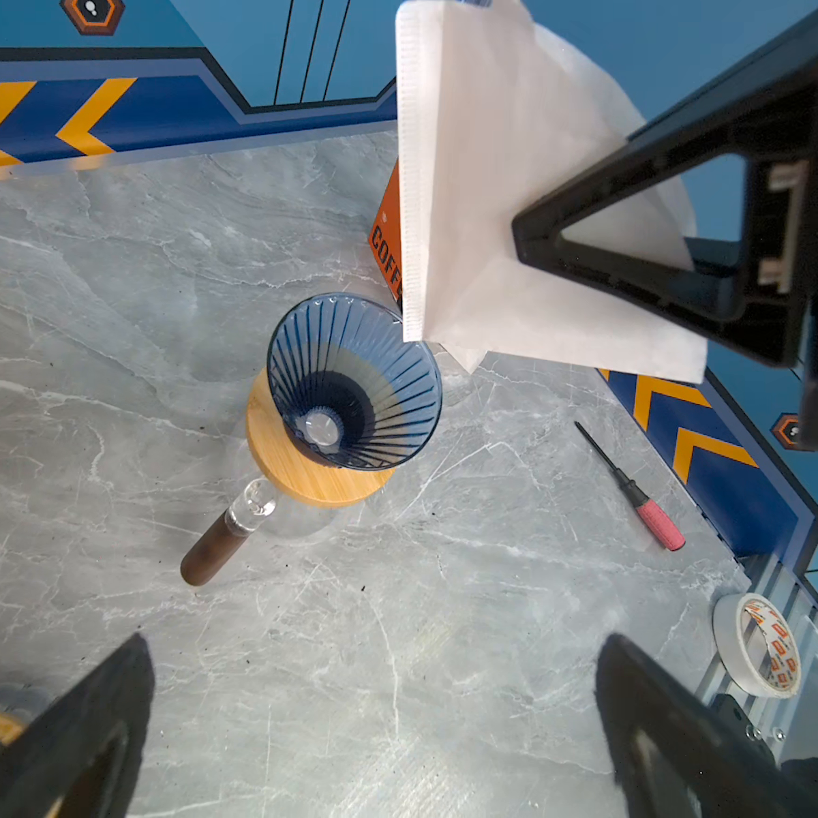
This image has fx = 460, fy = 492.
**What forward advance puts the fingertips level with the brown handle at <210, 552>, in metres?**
0.149 metres

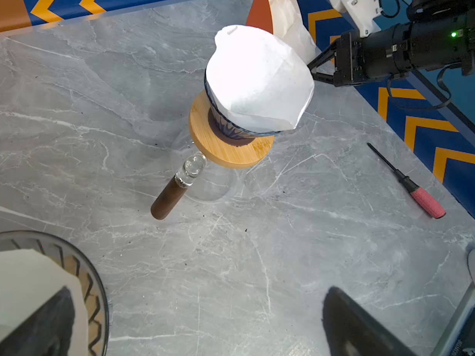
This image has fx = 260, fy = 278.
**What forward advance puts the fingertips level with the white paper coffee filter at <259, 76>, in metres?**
0.184 metres

